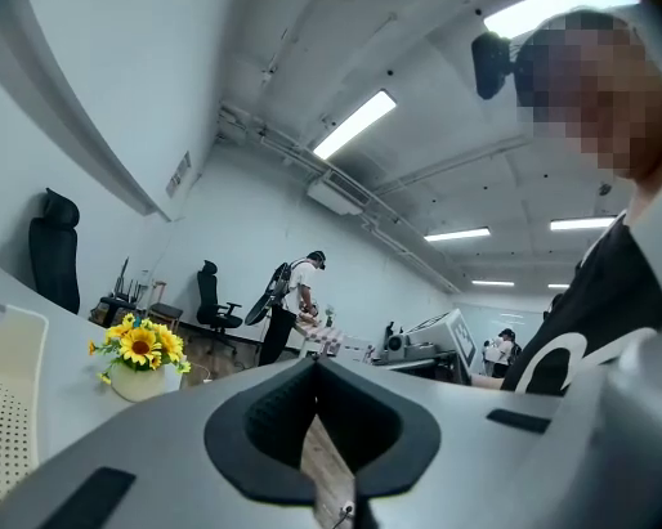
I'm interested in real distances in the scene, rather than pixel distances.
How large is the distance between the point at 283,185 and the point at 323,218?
0.95 metres

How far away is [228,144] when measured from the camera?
262.8cm

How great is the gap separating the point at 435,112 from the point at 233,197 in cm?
296.9

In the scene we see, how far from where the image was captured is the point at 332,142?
6.428 feet

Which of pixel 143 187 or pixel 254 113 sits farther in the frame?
pixel 254 113

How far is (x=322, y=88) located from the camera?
5.643ft

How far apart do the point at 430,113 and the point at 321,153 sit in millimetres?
1382

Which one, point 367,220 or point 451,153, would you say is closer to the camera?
point 451,153

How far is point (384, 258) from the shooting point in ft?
15.16

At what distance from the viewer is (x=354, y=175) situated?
3329 millimetres

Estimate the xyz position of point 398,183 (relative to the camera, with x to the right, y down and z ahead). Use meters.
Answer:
(1.160, -1.377, 3.119)

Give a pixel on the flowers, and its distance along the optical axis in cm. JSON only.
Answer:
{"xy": [144, 349], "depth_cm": 27.1}

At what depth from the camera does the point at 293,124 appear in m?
2.33

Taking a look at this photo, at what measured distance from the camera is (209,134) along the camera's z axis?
6.725 feet

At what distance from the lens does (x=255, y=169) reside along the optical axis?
2.90 m

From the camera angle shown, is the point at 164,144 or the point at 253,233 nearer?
the point at 164,144

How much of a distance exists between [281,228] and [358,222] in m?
1.75

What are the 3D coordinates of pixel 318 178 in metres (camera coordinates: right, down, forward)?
(-0.187, -1.427, 3.054)
